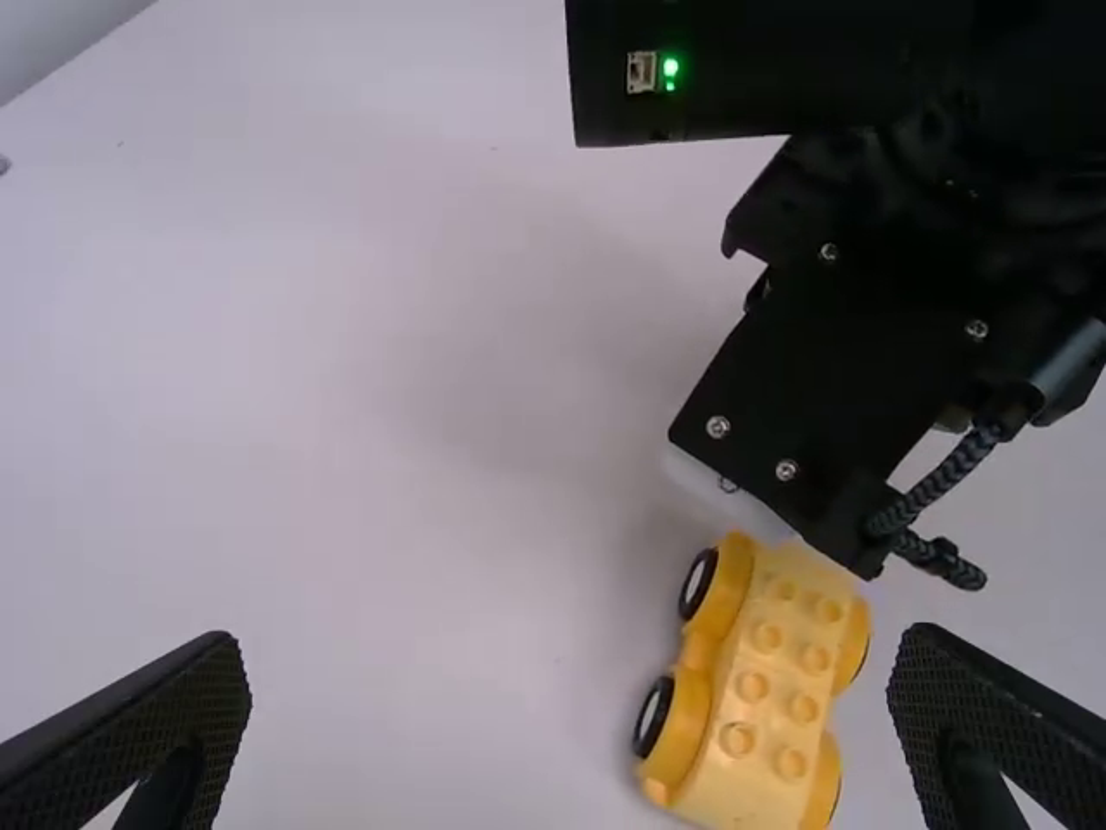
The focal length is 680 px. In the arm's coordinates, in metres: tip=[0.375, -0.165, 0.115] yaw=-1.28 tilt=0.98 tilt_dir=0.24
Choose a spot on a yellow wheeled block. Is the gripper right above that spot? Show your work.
Yellow wheeled block: at (775, 673)
Spot straight below the gripper: (535, 746)
Gap right in the image ≈ 0.072 m
Gap up in the image ≈ 0.019 m
Image right, in the arm's axes = (cos(yaw), sin(yaw)) = (cos(-1.28), sin(-1.28)) = (0.287, -0.958)
Image up, in the arm's axes = (-sin(yaw), cos(yaw)) = (0.958, 0.287)
Move = gap right × image right + gap up × image up = 0.072 × (0.287, -0.958) + 0.019 × (0.958, 0.287) = (0.039, -0.064) m
New position = tip + move = (0.375, -0.165) + (0.039, -0.064) = (0.414, -0.229) m
Distance to move = √(0.039² + (-0.064)²) = 0.075 m
Lined up (within 0.02 m)? 0.075 ≥ 0.02, so no
